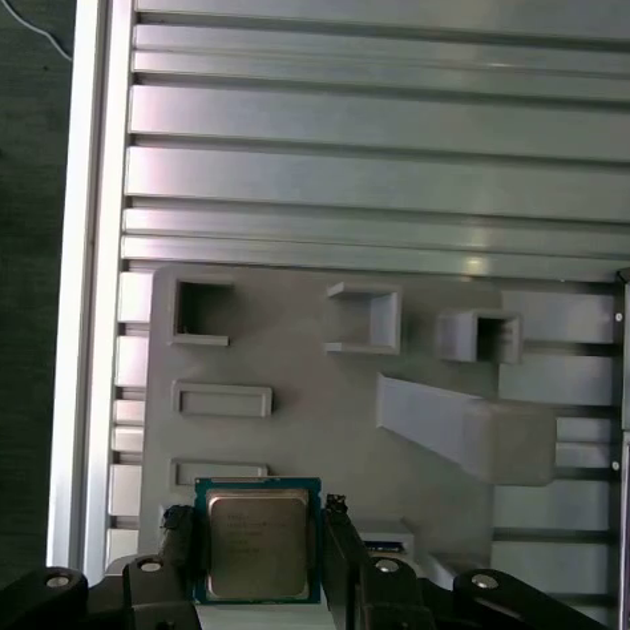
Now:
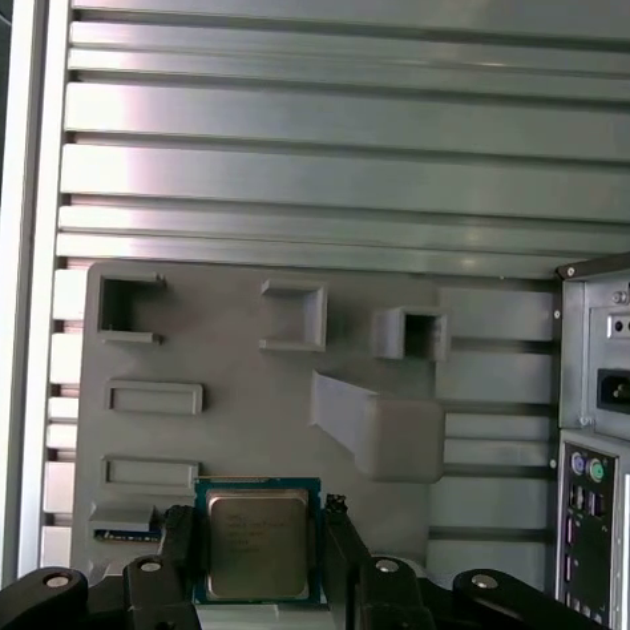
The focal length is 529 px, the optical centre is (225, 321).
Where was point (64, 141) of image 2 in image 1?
[128, 144]
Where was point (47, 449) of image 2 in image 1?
[112, 452]
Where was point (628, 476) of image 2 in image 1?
out of view
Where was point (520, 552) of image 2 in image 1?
[581, 553]
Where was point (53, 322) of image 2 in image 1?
[118, 325]
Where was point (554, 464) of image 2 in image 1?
[617, 466]
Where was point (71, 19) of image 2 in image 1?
[134, 22]
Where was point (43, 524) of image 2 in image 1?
[108, 527]
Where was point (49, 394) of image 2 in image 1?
[114, 396]
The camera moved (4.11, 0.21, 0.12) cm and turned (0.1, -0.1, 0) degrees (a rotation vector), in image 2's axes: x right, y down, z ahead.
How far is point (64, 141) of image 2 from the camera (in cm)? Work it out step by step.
Same point in image 1: (128, 144)
Lens distortion: small
With the camera's turn undone = (128, 144) rotated by (-0.1, 0.1, 0) degrees = (129, 145)
Shift in x = 129 - 64 = 65 px
Pixels from centre = 129 - 225 = -96 px
Depth = (focal length * move right - pixels from centre * move ahead) / shift = (529 * 4.11 - (-96) * 0.12) / 65 = (2174.19 - (-11.52)) / 65 = 2185.71 / 65 = 33.6 cm
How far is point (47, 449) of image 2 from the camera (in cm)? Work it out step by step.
Same point in image 1: (112, 452)
Lens distortion: small
With the camera's turn undone = (112, 452) rotated by (-0.1, 0.1, 0) degrees = (113, 453)
Shift in x = 113 - 47 = 66 px
Pixels from centre = 113 - 225 = -112 px
Depth = (focal length * move right - pixels from centre * move ahead) / shift = (529 * 4.11 - (-112) * 0.12) / 66 = (2174.19 - (-13.44)) / 66 = 2187.63 / 66 = 33.1 cm
